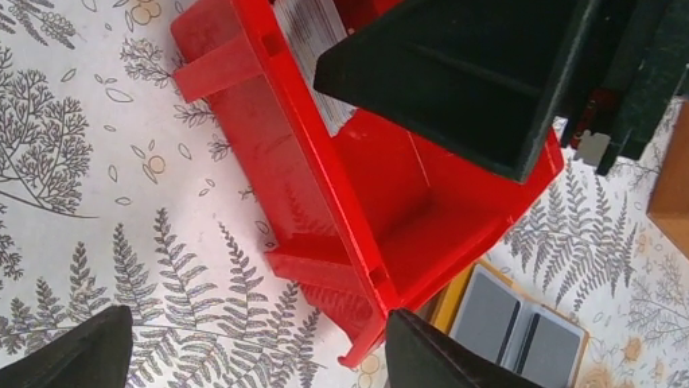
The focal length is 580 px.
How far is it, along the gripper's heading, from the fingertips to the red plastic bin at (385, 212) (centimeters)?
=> 12.9 cm
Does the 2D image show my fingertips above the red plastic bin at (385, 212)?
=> no
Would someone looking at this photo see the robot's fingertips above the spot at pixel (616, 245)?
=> no
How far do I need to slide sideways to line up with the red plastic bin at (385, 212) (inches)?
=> 2.5 in to the right
